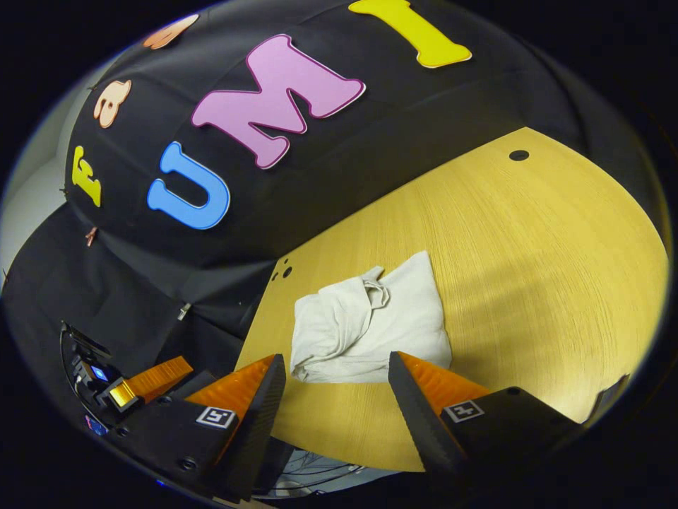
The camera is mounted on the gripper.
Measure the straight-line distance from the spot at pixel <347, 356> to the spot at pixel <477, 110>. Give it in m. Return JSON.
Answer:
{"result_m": 0.745}
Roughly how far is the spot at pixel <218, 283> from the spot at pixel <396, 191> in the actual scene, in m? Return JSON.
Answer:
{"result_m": 0.887}
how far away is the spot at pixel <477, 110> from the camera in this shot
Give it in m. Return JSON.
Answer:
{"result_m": 0.409}
